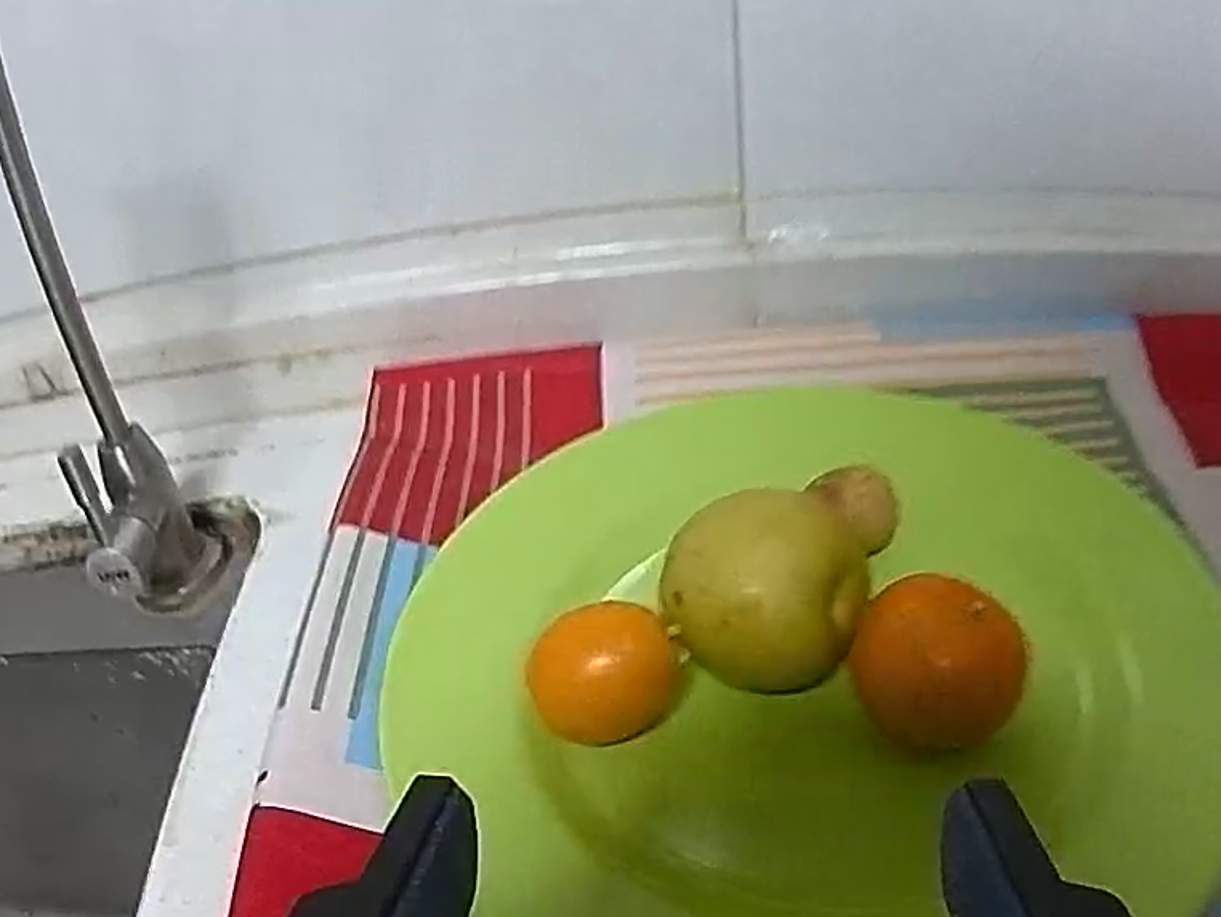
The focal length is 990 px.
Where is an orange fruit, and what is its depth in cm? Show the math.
Position in the image: (938, 661)
Endpoints: (856, 636), (1021, 695)
Size in the image = sqrt((1021 - 856)^2 + (695 - 636)^2) = 175 px
Physical size ≈ 4.0 cm
Distance = focal length * physical size / size in the image = 990 * 4.0 / 175 = 22.6 cm
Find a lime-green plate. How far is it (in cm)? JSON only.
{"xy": [723, 885], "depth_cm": 20.5}
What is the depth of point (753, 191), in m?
0.35
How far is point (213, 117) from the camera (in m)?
0.31
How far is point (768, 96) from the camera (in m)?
0.33
